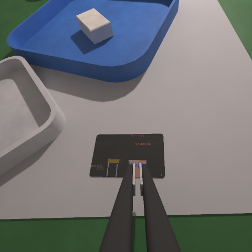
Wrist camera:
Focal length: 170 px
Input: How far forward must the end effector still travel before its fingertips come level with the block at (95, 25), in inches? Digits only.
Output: 8.0
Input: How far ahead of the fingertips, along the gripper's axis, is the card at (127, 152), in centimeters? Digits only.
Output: 3.9
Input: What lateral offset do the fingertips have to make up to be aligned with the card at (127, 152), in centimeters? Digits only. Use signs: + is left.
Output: +1.1
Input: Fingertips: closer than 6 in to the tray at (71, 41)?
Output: Nope
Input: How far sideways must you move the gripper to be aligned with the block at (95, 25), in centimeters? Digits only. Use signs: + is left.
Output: +7.3
